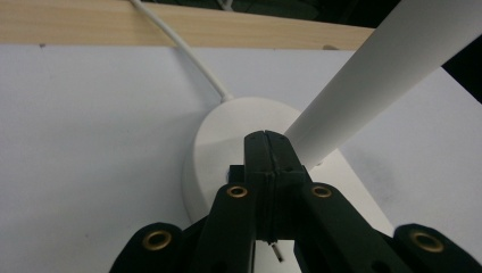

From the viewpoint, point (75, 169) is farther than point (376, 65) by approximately 0.05 meters.
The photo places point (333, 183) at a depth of 0.14 meters.
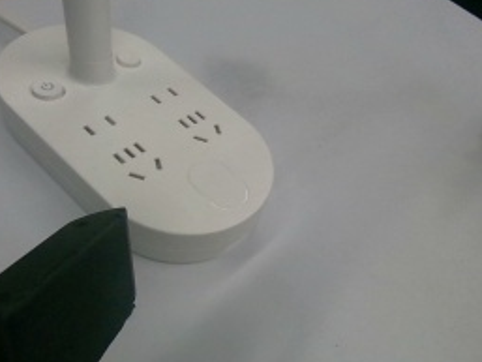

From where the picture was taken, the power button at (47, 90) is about 0.23 meters away.
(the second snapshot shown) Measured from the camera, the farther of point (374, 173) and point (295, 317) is point (374, 173).
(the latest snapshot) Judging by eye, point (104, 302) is 0.08 meters from the camera.
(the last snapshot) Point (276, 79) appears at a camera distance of 0.34 meters.
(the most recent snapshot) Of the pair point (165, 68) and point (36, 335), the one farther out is point (165, 68).
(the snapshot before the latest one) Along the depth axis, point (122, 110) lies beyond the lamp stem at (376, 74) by 0.08 meters.
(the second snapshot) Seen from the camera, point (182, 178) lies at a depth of 0.21 meters.
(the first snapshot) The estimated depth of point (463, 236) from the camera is 0.21 meters.
